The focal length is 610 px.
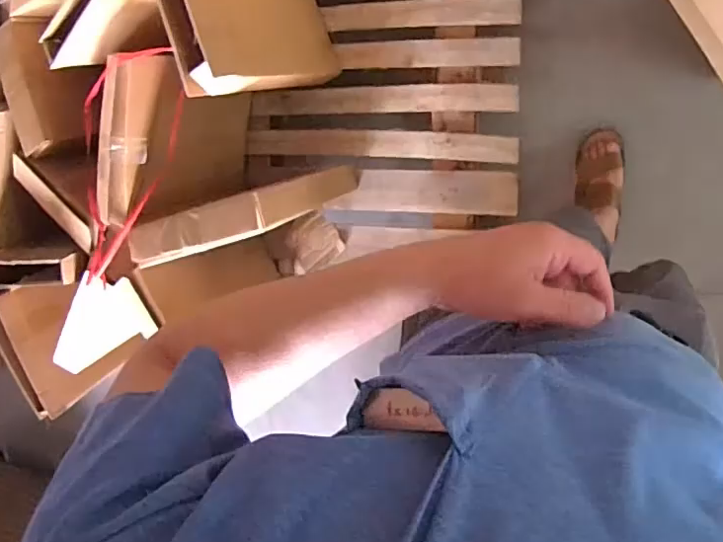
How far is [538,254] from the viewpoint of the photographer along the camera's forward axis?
40.6 centimetres

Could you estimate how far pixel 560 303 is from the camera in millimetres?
390

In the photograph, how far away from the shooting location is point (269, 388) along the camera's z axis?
0.449m

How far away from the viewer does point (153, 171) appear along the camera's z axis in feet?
3.504

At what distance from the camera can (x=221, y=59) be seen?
88.0cm

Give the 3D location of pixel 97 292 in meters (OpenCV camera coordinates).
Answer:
(-0.512, 0.052, 1.081)

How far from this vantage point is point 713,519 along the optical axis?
0.907 ft

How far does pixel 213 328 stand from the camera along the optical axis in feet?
1.405

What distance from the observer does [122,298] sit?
1064 millimetres

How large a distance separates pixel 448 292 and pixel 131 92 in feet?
2.646

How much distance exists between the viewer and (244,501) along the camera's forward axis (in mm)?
240

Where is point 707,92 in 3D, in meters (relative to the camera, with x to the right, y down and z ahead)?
(0.775, -0.409, 1.177)

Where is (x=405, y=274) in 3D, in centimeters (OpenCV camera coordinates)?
(3.0, 0.3, 41.6)
